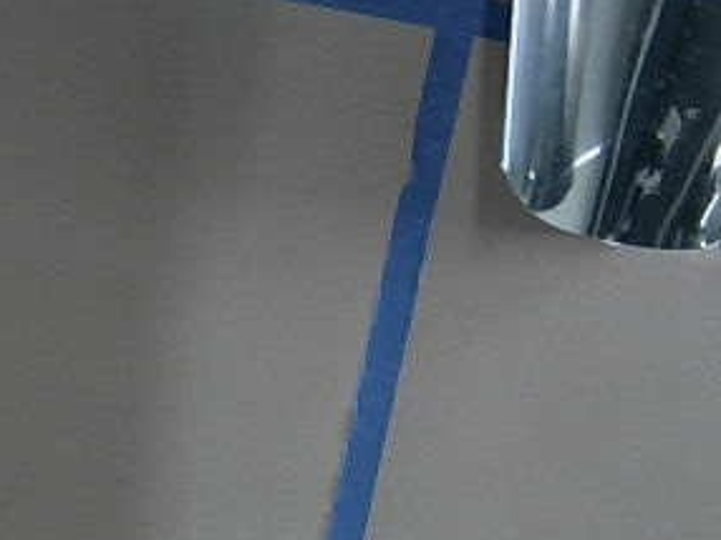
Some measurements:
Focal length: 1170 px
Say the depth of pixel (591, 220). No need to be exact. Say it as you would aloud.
Twenty-nine centimetres.

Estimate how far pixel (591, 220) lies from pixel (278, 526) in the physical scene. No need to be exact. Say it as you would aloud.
Twelve centimetres.

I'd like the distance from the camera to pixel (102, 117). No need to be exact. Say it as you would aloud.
Thirty centimetres.

